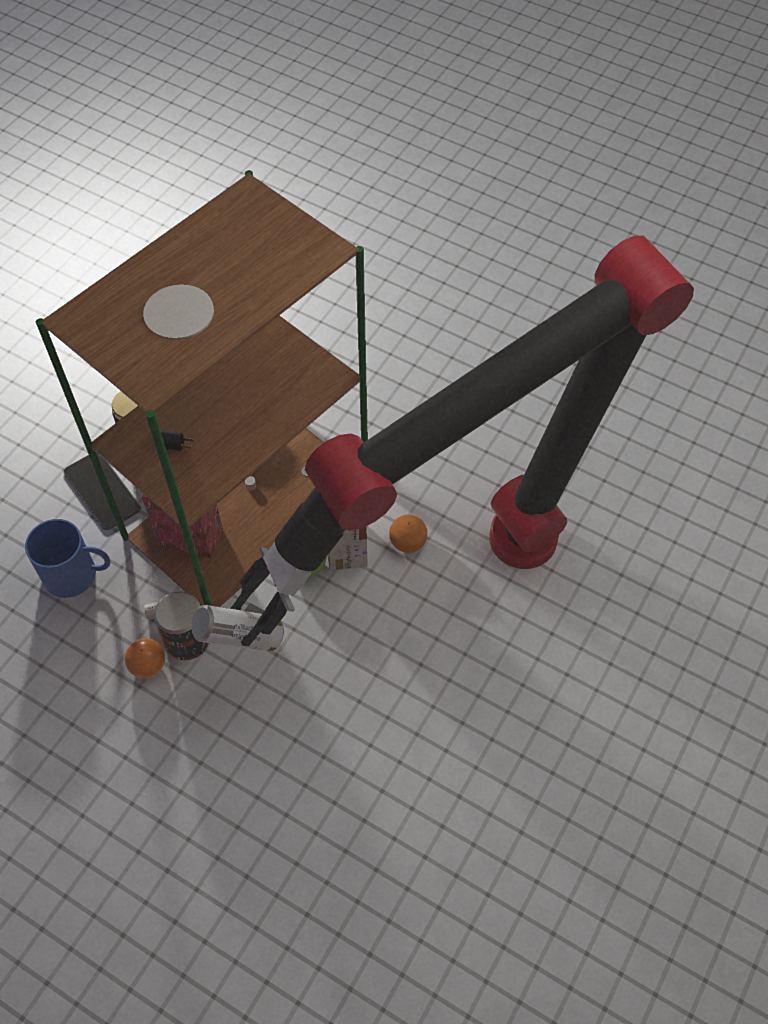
Out of the charger @ x=175, y=440 and the phone @ x=94, y=494, which is closer in?

the charger

Work out how far the can @ x=178, y=625 is from the camera's viewpoint.

175 cm

Need depth of pixel x=125, y=60 from the camera.

262 cm

